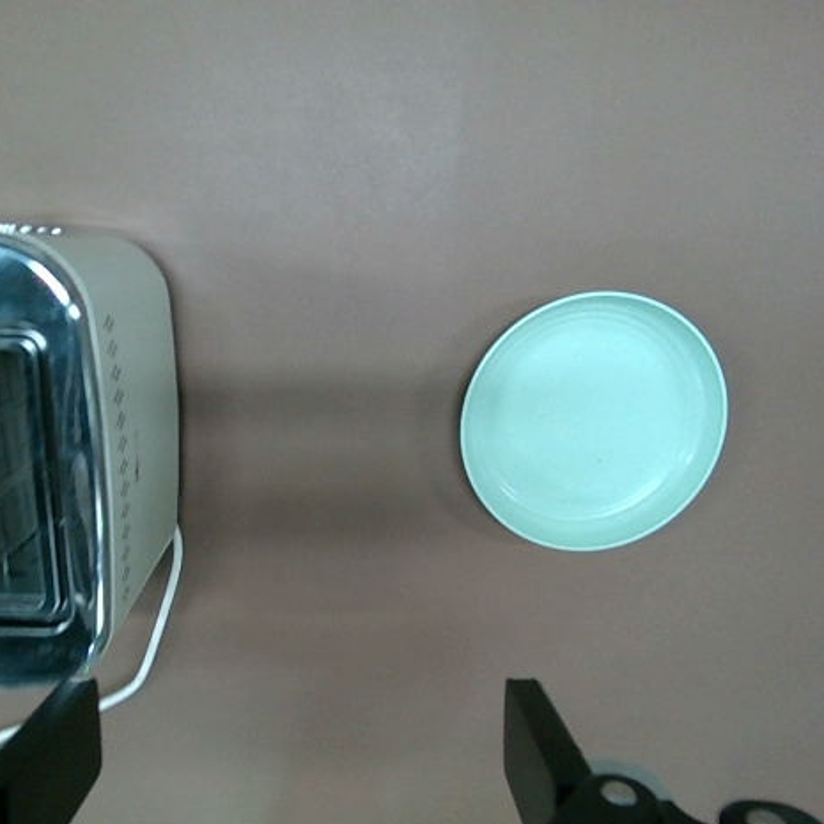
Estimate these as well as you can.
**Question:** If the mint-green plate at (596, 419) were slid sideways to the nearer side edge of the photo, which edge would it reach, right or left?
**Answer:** right

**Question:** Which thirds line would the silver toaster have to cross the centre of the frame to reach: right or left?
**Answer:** right

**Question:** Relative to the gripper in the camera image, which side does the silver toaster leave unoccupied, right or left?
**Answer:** right

